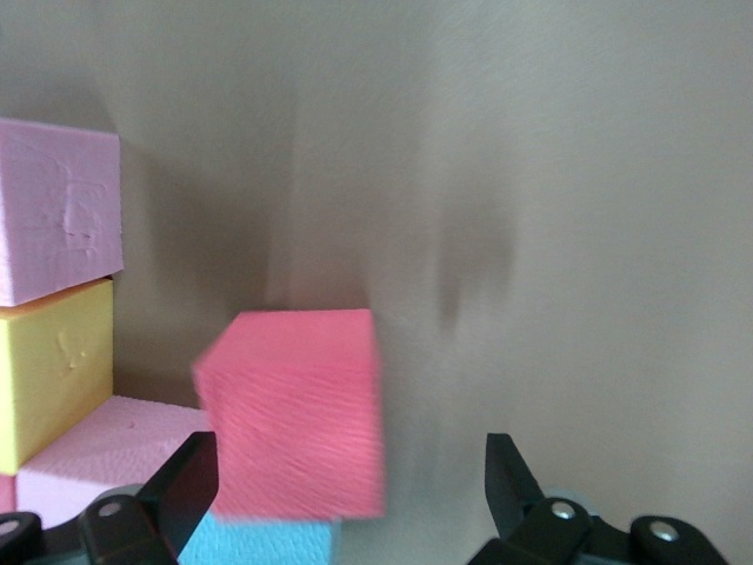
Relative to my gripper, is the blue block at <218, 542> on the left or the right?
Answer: left
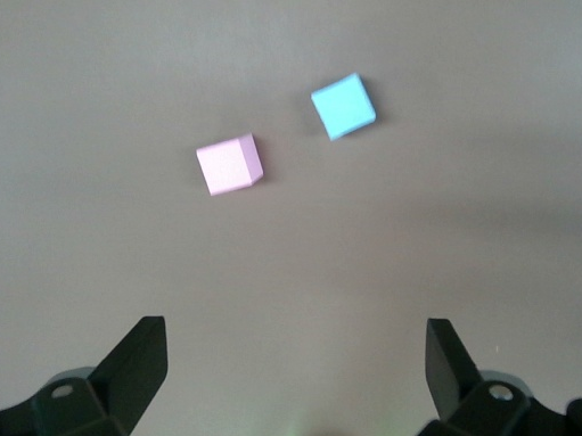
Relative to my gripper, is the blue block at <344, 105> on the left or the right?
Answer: right
